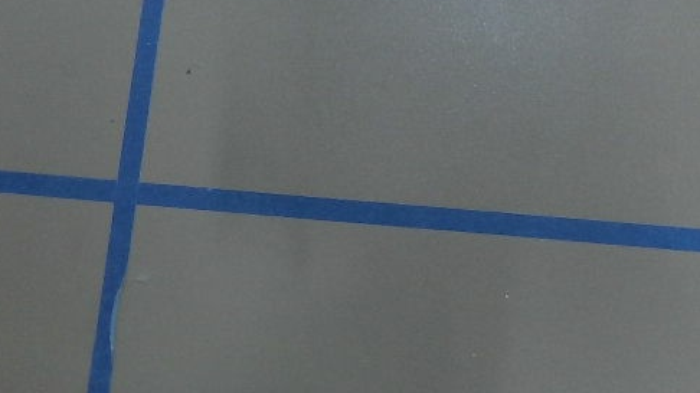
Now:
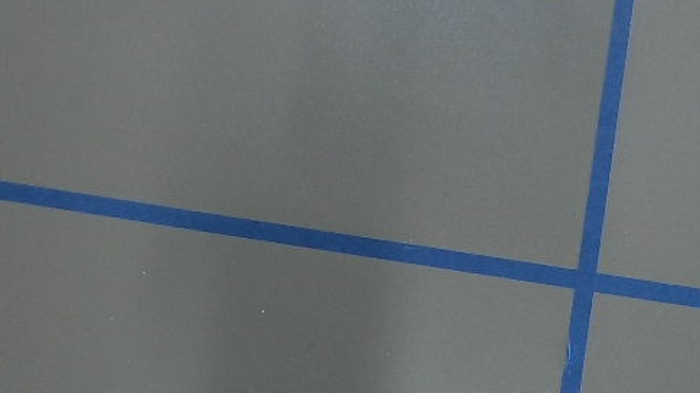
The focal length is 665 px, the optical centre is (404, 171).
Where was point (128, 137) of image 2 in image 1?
[465, 135]
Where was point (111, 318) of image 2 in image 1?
[468, 355]
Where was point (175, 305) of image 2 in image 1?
[543, 334]
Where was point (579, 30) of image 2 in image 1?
out of view
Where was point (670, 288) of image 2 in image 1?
out of view
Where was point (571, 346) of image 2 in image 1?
out of view
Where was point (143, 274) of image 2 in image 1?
[500, 298]
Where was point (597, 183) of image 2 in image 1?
out of view
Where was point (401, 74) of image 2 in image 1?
out of view
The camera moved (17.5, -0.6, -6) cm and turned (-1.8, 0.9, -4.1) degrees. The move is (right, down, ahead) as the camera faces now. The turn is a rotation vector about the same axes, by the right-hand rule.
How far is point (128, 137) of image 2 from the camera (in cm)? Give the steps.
Same point in image 1: (465, 135)
Lens distortion: small
With the camera's turn undone = (465, 135) rotated by (1.8, -0.9, 4.1) degrees = (458, 118)
Shift in x = 458 - 128 = 330 px
Pixels from centre = 458 - 404 = 54 px
Depth = (focal length · move right - pixels from centre · move ahead) / shift = (665 · 17.5 - 54 · (-6)) / 330 = (11637.5 - (-324)) / 330 = 11961.5 / 330 = 36.2 cm
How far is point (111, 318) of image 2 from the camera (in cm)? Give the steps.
Same point in image 1: (468, 355)
Lens distortion: small
With the camera's turn undone = (468, 355) rotated by (1.8, -0.9, 4.1) degrees = (445, 336)
Shift in x = 445 - 111 = 334 px
Pixels from centre = 445 - 404 = 41 px
Depth = (focal length · move right - pixels from centre · move ahead) / shift = (665 · 17.5 - 41 · (-6)) / 334 = (11637.5 - (-246)) / 334 = 11883.5 / 334 = 35.6 cm
